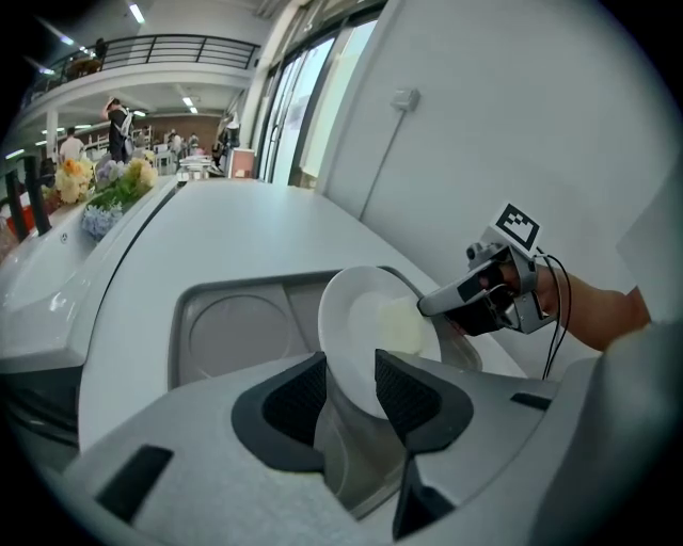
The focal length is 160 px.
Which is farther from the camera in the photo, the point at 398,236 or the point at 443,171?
the point at 398,236

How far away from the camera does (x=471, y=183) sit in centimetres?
38.6

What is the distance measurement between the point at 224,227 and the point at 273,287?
0.761ft

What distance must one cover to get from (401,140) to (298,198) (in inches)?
18.83

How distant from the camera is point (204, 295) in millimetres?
141

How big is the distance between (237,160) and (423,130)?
2.989 metres

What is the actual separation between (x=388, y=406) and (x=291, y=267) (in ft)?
0.781

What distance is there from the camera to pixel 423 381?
6.5 centimetres

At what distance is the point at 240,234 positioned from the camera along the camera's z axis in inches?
11.66

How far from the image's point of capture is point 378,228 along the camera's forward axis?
0.664 m

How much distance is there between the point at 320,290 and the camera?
0.227 metres

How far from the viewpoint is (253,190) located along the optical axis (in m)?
0.567

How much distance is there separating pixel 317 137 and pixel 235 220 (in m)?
1.558

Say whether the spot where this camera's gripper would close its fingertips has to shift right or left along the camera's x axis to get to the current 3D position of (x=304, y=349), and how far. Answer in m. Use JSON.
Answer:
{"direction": "left", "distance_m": 0.048}

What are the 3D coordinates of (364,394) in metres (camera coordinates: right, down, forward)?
(0.015, 0.101, 0.114)

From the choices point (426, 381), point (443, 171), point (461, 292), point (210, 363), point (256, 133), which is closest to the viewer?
point (426, 381)

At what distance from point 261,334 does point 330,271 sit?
0.442 feet

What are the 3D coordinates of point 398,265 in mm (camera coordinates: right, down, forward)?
(139, -18, 412)

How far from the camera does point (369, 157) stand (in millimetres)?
610

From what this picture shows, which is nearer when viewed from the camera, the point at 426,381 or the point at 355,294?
the point at 426,381

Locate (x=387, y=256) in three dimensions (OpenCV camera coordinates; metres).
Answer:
(0.115, -0.042, 0.431)

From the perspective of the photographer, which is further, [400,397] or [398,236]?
[398,236]

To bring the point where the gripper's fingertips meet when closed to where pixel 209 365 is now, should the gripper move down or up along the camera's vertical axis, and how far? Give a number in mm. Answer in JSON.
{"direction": "down", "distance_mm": 23}

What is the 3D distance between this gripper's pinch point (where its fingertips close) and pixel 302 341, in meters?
0.068

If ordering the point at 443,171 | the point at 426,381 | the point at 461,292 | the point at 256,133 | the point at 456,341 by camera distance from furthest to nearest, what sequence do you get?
the point at 256,133, the point at 443,171, the point at 456,341, the point at 461,292, the point at 426,381

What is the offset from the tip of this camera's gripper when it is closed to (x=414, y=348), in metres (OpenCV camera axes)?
(0.065, 0.028, 0.044)

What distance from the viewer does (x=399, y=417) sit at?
7.8cm
